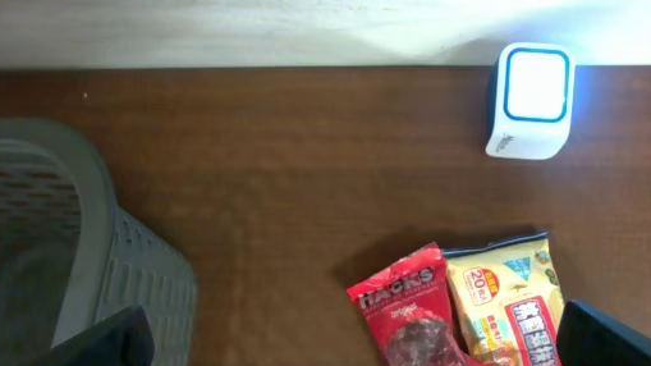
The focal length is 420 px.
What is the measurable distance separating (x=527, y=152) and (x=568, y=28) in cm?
16.5

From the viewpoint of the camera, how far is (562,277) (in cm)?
47.8

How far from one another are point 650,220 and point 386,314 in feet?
1.169

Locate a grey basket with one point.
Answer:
[24, 256]

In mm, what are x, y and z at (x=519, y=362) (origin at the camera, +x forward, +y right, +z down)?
(422, 205, 190)

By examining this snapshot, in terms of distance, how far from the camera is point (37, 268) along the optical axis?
0.511 m

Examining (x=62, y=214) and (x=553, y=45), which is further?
(x=553, y=45)

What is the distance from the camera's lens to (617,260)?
47.8cm

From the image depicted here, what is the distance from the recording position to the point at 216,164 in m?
0.563

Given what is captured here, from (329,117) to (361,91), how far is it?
0.059 m

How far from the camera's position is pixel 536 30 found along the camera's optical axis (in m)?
0.505

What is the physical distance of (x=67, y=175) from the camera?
259 mm

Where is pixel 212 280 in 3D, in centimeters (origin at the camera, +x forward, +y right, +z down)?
(51.3, -13.5, 11.8)

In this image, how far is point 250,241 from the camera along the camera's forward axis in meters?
0.525

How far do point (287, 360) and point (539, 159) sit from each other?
40.0 centimetres

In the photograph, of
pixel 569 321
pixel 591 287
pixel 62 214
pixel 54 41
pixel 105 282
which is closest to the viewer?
pixel 569 321

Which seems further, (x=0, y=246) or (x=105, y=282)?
(x=0, y=246)

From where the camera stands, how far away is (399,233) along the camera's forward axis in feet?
1.681
